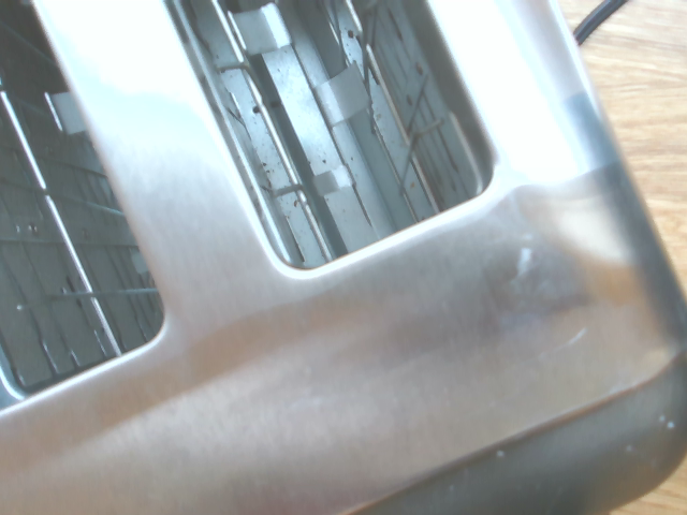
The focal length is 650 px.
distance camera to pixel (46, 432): 3.9 in.
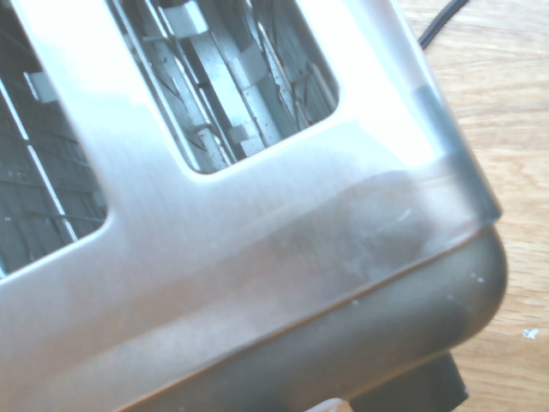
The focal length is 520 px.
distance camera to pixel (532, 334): 11.0 in.
